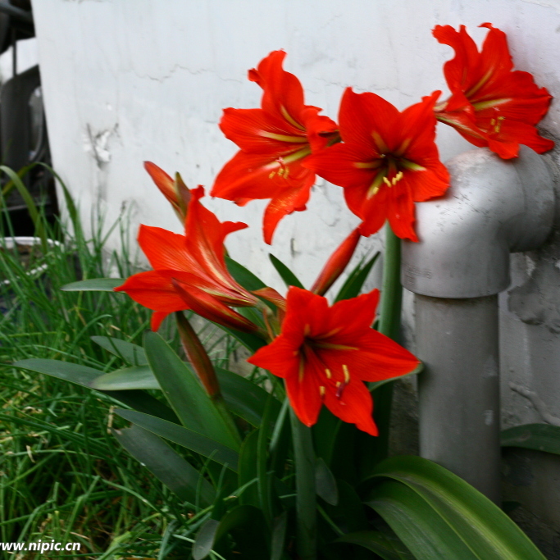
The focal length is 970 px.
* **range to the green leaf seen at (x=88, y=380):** 0.77 m.
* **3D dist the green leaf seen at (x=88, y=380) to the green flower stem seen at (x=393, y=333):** 0.24 m.
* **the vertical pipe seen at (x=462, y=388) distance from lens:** 0.68 m.
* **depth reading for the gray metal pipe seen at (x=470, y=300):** 0.66 m.
